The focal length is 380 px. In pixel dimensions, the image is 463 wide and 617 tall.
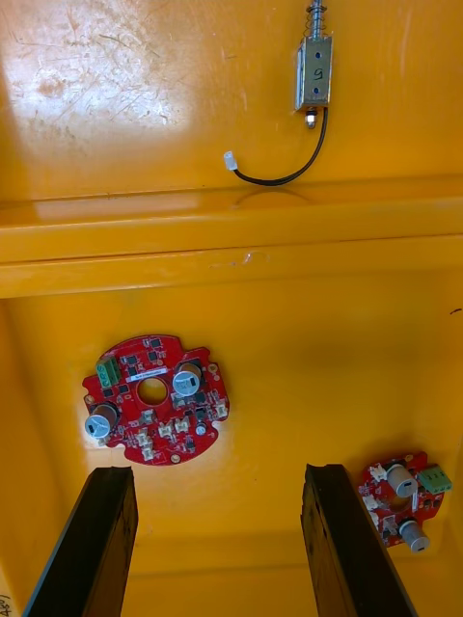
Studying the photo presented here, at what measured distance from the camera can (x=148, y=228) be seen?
153mm

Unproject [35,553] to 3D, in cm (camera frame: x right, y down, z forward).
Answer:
(-12.6, 17.2, 25.2)

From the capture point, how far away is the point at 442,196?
154 millimetres

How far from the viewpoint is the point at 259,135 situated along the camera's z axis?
0.201 meters

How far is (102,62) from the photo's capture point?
189 millimetres

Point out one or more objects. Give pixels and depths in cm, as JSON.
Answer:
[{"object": "yellow bin", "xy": [289, 317], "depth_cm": 23.6}]

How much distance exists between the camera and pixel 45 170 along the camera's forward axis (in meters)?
0.206

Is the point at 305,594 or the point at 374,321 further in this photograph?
the point at 305,594

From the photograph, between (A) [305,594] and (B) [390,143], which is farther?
(A) [305,594]

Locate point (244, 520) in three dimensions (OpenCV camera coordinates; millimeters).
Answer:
(17, 173, 294)

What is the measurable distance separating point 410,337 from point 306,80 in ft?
0.541

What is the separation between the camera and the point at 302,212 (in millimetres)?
152

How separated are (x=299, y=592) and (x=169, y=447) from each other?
0.578ft

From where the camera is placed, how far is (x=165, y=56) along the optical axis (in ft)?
0.617

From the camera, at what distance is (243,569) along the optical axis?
0.313 m

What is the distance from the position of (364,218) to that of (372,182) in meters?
0.069

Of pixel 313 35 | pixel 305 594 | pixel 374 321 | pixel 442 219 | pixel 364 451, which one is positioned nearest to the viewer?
pixel 442 219

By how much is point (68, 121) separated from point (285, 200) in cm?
12.2
